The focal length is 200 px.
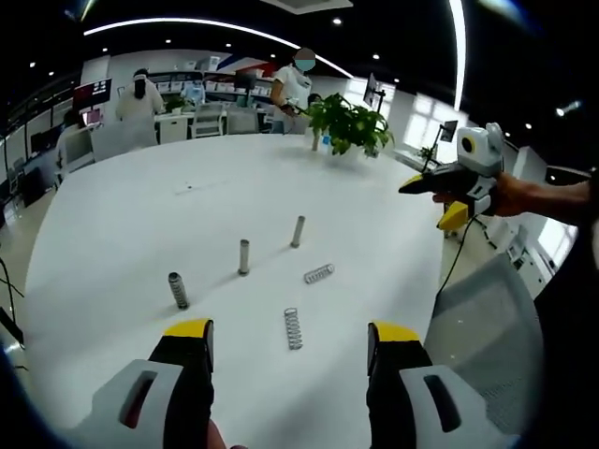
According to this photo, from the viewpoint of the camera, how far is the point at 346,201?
54.7 cm

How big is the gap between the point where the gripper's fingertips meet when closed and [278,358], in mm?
106

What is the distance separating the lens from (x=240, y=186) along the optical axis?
19.40 inches

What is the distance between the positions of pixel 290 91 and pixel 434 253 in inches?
61.03

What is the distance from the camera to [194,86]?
9.745ft

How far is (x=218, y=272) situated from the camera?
263mm

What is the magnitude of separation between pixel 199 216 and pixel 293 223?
0.19 m

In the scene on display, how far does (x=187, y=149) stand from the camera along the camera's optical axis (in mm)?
718

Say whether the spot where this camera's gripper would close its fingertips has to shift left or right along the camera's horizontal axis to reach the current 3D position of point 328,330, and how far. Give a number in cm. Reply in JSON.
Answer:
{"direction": "right", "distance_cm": 3.9}

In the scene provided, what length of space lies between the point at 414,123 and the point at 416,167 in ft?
8.78

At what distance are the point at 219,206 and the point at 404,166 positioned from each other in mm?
1731

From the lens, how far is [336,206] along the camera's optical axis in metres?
0.51

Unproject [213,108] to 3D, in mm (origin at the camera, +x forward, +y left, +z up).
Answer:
(2369, 1222, 1876)

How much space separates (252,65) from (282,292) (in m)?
6.45

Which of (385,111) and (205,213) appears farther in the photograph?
(385,111)

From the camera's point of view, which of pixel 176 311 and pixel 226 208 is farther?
pixel 226 208

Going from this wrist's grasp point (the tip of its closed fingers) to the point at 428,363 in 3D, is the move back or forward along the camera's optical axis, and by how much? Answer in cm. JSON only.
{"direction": "back", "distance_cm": 6.0}

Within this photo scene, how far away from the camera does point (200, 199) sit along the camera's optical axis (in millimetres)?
409

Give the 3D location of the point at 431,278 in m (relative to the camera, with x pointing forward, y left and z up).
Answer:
(0.342, -0.292, -0.096)

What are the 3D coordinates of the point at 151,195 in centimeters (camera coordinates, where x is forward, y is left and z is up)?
(38.4, 35.1, 9.2)

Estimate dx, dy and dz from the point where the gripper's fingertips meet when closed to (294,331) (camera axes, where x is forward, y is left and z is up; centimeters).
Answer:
(9.9, 0.4, -5.8)

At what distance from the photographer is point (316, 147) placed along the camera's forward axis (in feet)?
3.15

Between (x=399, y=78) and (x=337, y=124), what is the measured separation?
5464mm

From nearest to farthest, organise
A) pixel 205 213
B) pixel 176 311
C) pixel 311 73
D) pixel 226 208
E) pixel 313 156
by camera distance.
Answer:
pixel 176 311, pixel 205 213, pixel 226 208, pixel 313 156, pixel 311 73

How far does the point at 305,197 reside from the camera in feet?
1.66

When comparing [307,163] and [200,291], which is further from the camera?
[307,163]

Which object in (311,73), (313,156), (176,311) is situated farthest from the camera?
(311,73)
